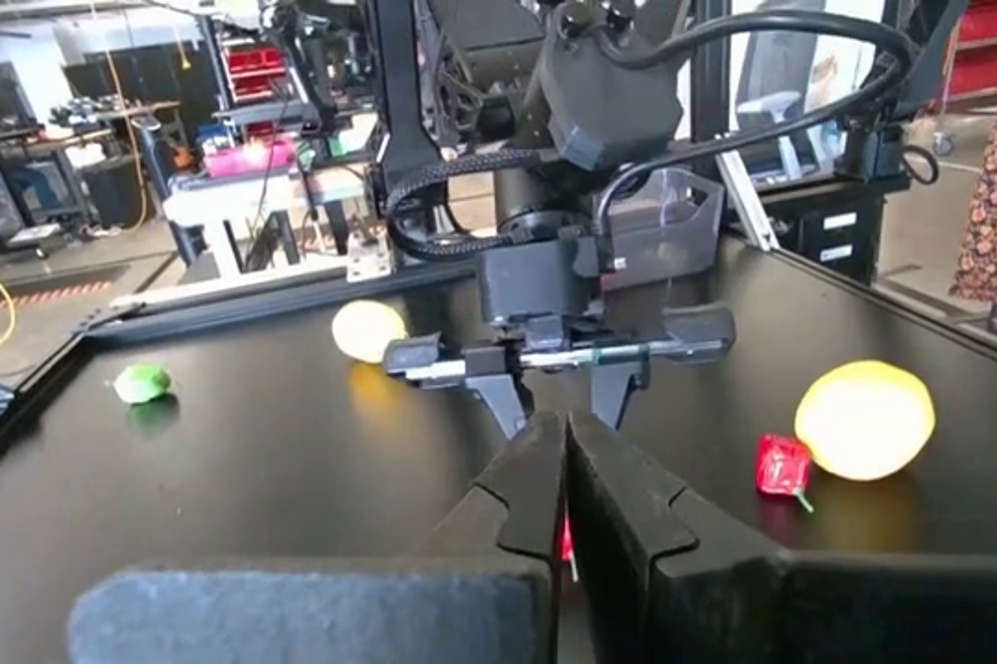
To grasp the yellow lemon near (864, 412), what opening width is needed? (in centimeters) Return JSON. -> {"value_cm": 6.4}
